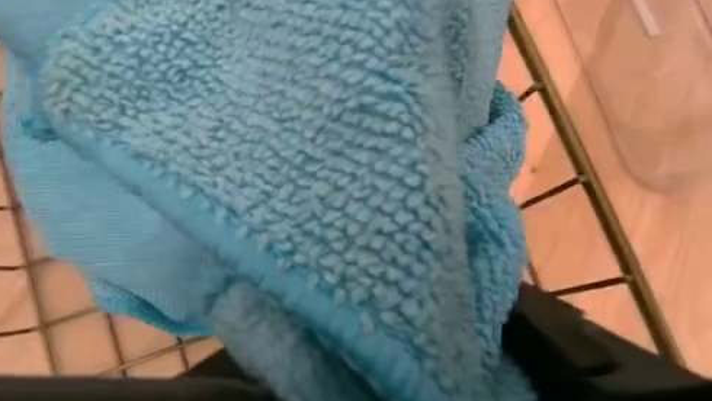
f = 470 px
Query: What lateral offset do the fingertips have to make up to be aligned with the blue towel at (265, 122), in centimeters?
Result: Close to 2.7 cm left.
